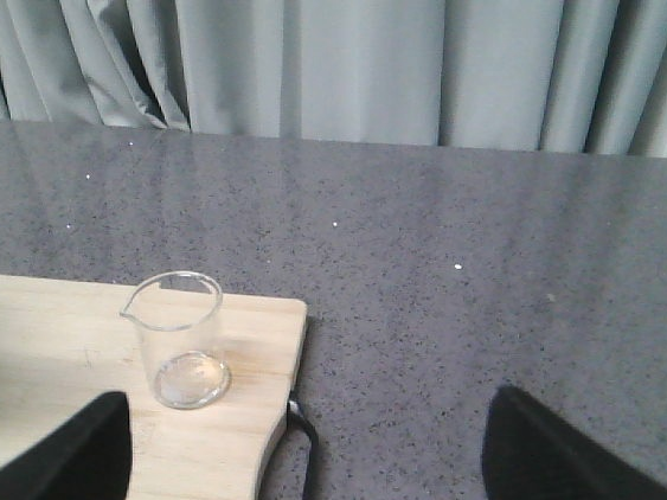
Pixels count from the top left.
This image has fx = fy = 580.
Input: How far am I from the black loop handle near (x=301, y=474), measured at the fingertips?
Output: About 20.3 cm.
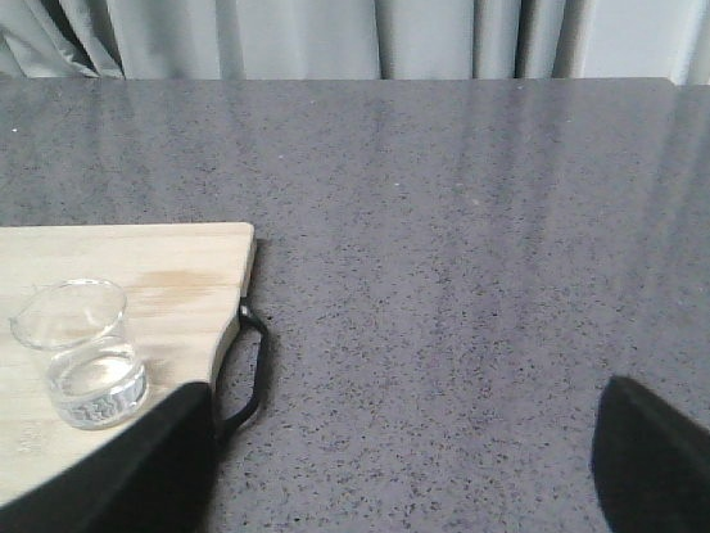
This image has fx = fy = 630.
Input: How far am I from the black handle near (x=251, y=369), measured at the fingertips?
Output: About 27.6 cm.
